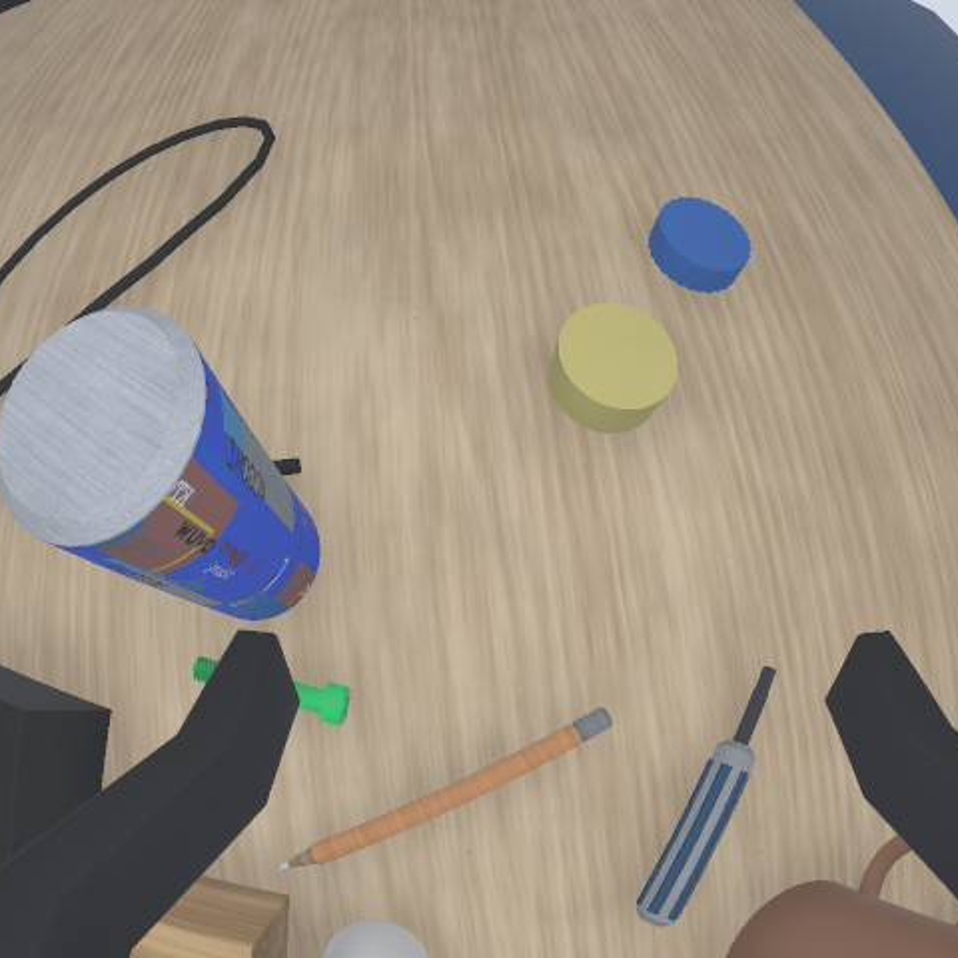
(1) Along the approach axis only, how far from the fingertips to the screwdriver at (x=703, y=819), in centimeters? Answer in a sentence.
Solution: Moving straight along its axis, the tool tip reaches the level of the screwdriver at (x=703, y=819) after 3.5 centimeters.
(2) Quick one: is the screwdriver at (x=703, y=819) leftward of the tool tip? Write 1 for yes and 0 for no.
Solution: 0
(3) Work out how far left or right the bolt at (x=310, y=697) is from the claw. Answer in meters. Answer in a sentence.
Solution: Compared with the fingertips, the bolt at (x=310, y=697) sits off to the side by 0.083 meters to the left.
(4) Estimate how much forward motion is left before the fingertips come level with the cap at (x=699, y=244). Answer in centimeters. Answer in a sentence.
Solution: Along the gripper's pointing direction, the cap at (x=699, y=244) lies ahead of the fingertips by 23.5 centimeters.
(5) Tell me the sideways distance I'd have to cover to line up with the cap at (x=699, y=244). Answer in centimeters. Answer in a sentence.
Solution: For the fingers to line up with the cap at (x=699, y=244), the hand should shift 8.0 centimeters to the right.
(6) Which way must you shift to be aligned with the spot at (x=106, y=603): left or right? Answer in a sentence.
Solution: The spot at (x=106, y=603) is positioned to the gripper's left.
